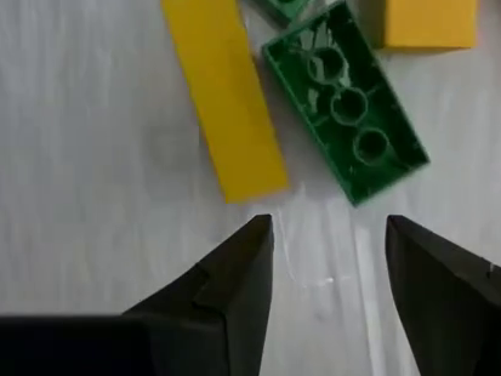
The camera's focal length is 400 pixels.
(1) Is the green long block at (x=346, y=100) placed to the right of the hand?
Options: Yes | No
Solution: Yes
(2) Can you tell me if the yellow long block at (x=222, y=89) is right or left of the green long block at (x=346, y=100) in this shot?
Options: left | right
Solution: left
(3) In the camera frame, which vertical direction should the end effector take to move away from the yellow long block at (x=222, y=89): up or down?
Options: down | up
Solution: down
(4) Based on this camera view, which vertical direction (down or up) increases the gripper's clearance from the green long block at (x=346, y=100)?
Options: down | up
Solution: down
